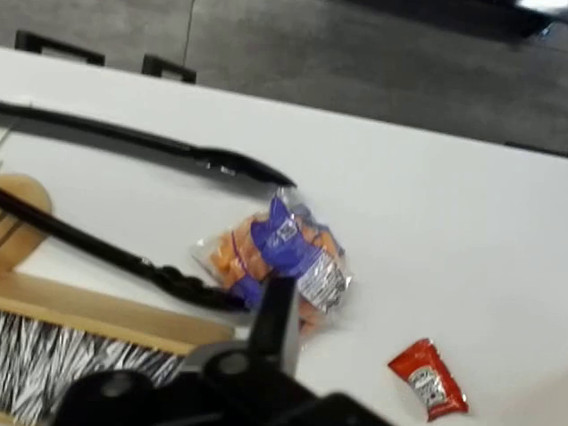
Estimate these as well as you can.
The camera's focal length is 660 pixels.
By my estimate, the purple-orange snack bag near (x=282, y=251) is 47.8 centimeters from the camera.
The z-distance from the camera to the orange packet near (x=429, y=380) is 50.6 centimeters.
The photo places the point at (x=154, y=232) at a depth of 51.2 centimeters.
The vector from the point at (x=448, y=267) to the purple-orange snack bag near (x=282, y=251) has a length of 13.3 centimeters.
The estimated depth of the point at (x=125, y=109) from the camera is 49.9 centimeters.
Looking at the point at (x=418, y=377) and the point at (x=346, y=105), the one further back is the point at (x=346, y=105).
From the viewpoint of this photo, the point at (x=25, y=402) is 47.0 centimeters away.
